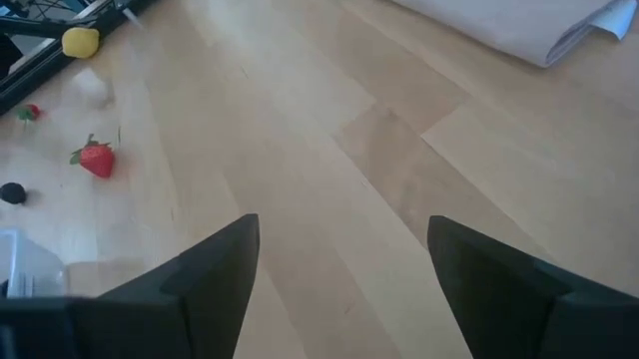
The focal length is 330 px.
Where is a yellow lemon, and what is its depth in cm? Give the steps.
Position in the image: (81, 39)
Endpoints: (80, 28), (80, 57)
Apparent size = 57 - 28 = 29 px
Actual size ≈ 4.6 cm
Depth = focal length * actual size / apparent size = 330 * 4.6 / 29 = 52.3 cm
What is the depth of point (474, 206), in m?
0.192
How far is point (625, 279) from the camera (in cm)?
15.0
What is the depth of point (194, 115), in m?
0.347
